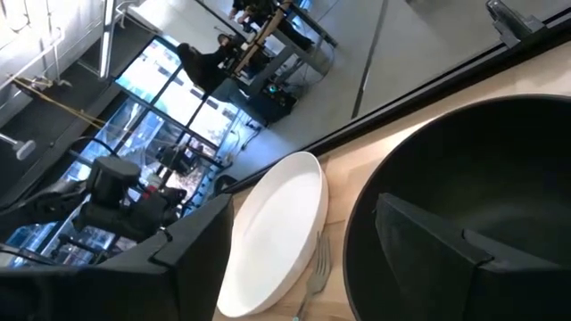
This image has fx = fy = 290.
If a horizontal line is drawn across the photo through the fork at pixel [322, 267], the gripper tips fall above it.
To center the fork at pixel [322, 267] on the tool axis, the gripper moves 1.3 inches right and 6.7 inches down.
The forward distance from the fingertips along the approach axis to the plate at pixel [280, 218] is 12.2 inches.
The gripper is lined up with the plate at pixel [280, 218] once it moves 0.7 inches left and 7.7 inches down.
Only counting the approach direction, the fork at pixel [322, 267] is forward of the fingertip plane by 6.5 inches.
